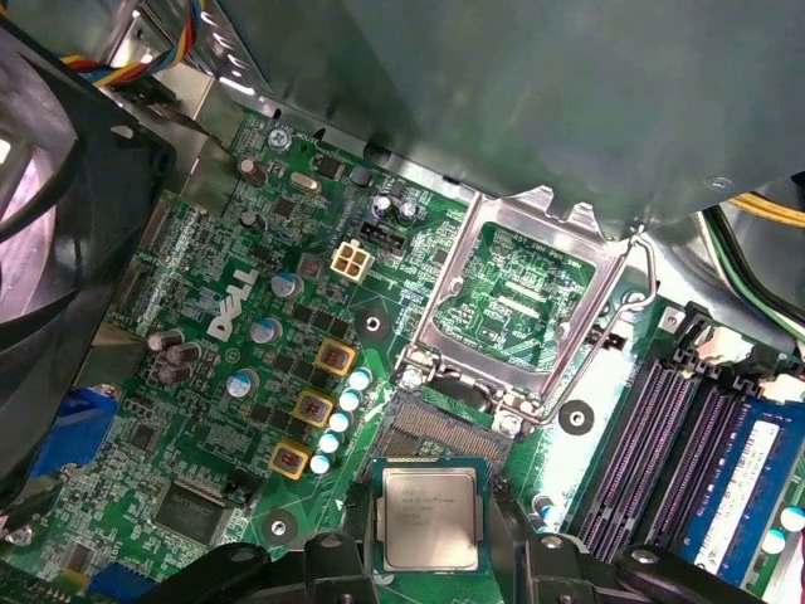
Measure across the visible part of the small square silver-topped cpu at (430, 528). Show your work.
True size ≈ 3.3 cm
Endpoints: (430, 468), (430, 570)
Size in pixels = 570 − 468 = 102 px
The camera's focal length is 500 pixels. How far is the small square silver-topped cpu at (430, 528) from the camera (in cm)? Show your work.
Depth = focal length × true size / size in pixels = 500 × 3.3 / 102 = 16.2 cm
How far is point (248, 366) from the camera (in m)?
0.169
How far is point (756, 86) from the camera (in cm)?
7.2
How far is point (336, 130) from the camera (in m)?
0.179
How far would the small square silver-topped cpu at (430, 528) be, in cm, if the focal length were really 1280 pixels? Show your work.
Depth = focal length × true size / size in pixels = 1280 × 3.3 / 102 = 41.4 cm
